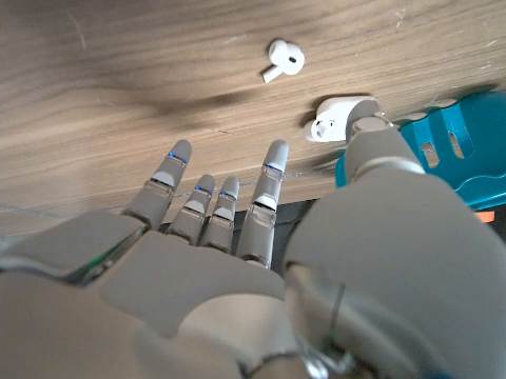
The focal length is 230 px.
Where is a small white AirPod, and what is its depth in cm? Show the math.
Pixel: (284, 58)
Edge pixels: (268, 59), (301, 68)
Span in the image = √((301 - 268)² + (68 - 59)²) = 34 px
Physical span ≈ 2.4 cm
Distance = focal length · physical span / span in the image = 230 · 2.4 / 34 = 16.2 cm
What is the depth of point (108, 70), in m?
0.153
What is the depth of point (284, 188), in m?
0.507
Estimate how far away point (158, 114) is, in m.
0.203
